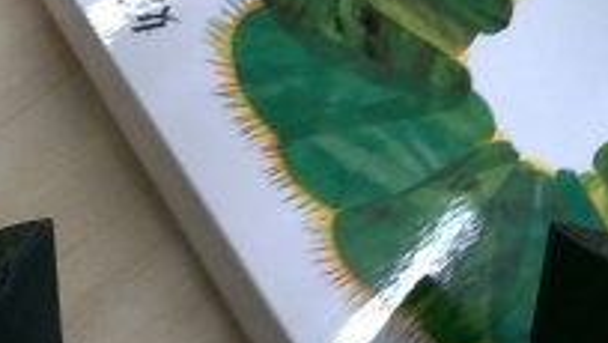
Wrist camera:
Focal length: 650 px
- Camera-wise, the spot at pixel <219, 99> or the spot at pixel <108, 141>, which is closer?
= spot at pixel <219, 99>
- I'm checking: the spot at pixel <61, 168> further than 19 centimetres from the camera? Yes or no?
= No
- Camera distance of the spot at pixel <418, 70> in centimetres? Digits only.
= 11.9
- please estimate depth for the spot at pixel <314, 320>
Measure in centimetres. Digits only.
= 9.3
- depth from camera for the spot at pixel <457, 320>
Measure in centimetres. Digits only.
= 10.2
